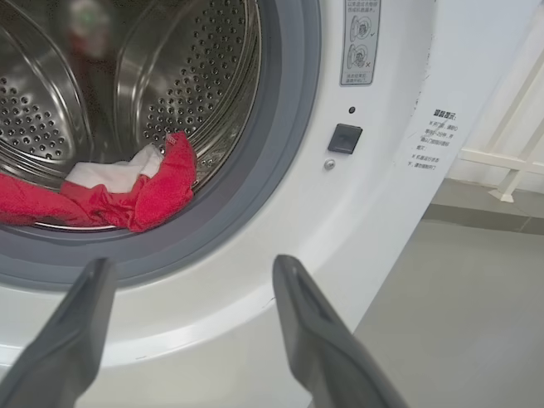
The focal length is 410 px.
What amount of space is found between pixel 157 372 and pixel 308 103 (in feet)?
0.942

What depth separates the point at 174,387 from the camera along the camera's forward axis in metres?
0.405

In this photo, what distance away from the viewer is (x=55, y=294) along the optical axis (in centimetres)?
31.8

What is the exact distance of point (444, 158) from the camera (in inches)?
13.97

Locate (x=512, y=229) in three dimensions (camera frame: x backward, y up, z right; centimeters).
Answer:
(-158.2, -9.0, 83.4)

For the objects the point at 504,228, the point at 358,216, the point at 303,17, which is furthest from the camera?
the point at 504,228

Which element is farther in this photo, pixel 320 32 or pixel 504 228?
pixel 504 228

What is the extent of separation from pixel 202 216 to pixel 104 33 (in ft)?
0.956

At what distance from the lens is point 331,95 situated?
0.308m

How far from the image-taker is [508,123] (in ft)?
4.899

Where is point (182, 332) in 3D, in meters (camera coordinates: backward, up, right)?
(-0.377, -0.124, -0.085)

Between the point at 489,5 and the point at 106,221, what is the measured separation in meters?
0.355

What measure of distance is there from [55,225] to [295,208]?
22.7 centimetres

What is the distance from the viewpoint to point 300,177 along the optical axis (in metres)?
0.339

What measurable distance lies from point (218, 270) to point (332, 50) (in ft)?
0.668

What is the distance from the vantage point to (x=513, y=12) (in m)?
0.304

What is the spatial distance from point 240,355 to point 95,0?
0.432m

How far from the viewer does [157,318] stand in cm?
36.9

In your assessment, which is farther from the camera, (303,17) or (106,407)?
(106,407)

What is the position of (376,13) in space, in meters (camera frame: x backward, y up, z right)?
(-0.286, 0.128, 0.070)

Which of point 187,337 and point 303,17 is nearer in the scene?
point 303,17

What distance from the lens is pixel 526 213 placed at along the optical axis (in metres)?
1.590

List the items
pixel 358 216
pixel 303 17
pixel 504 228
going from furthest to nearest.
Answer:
pixel 504 228
pixel 358 216
pixel 303 17
